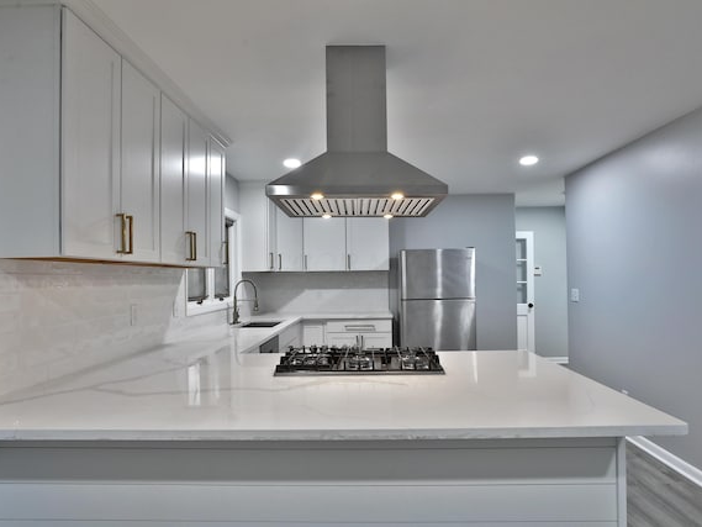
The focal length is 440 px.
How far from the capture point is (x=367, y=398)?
1.47 metres

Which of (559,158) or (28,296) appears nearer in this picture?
(28,296)

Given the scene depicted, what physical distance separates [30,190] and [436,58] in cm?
173

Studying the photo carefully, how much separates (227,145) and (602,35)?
7.69 ft

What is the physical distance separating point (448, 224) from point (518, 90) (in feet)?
10.6

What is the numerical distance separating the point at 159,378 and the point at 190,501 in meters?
0.59

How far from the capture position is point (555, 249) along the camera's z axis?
256 inches

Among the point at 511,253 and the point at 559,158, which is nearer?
the point at 559,158

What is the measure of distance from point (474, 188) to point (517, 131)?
2078mm

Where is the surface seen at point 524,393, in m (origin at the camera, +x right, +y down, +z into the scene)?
(0.60, 0.45, 1.52)

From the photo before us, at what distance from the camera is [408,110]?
2681 mm

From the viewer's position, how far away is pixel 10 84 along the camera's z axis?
4.79 ft

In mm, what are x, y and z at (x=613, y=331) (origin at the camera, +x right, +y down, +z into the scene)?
(2238, 577, 3752)

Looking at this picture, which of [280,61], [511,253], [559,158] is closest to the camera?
[280,61]

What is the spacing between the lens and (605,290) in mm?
3879

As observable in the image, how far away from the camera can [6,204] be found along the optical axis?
1.46 m

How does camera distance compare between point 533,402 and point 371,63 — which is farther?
point 371,63

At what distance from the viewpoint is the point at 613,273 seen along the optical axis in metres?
3.74

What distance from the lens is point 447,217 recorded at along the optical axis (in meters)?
5.61

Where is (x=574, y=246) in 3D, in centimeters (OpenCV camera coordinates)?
(227, -18, 448)

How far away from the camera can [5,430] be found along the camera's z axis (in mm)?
1194

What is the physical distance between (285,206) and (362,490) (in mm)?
1306

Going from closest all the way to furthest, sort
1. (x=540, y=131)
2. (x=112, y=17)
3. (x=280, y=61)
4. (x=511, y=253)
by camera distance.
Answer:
1. (x=112, y=17)
2. (x=280, y=61)
3. (x=540, y=131)
4. (x=511, y=253)
